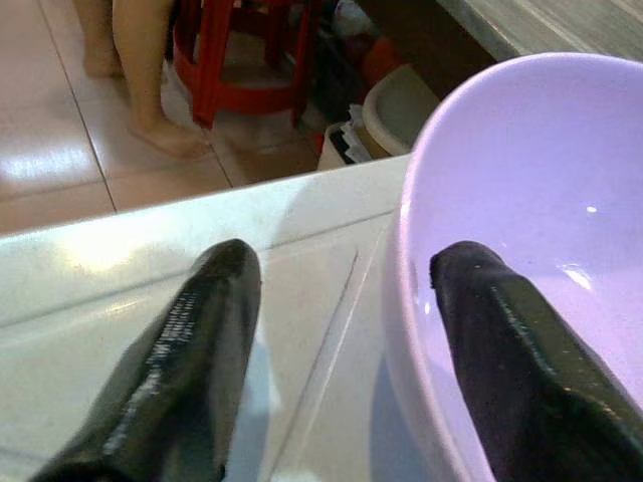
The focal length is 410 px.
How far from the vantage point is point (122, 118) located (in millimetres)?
1034

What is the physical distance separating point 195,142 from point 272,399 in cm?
100.2

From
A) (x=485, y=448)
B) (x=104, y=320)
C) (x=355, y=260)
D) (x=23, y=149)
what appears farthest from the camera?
(x=23, y=149)

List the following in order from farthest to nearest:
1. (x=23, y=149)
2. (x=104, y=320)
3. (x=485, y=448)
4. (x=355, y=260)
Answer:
(x=23, y=149), (x=355, y=260), (x=104, y=320), (x=485, y=448)

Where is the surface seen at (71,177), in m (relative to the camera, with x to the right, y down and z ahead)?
(-0.557, -0.132, 0.915)

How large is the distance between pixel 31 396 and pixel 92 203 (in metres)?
0.92

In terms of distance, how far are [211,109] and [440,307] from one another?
1.05 metres

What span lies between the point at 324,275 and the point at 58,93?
116.8 cm

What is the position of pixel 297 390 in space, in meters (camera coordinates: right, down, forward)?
(-0.006, 0.042, 0.112)

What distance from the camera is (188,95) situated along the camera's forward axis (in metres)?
1.14

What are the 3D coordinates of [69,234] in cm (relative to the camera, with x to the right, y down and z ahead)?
(-7.1, 0.0, 11.5)

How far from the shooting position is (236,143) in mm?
1094

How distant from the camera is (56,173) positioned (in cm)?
91.0

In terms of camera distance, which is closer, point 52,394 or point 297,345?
point 52,394

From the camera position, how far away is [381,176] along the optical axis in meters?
0.17

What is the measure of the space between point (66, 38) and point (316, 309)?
1359 mm

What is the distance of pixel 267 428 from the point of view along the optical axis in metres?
0.10

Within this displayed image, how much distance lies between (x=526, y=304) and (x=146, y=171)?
1018 mm

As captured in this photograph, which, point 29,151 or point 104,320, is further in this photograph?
point 29,151

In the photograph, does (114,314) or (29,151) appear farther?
(29,151)

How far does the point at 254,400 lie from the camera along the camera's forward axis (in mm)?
107

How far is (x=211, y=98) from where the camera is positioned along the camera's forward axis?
1.02 metres

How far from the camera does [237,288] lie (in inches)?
3.42
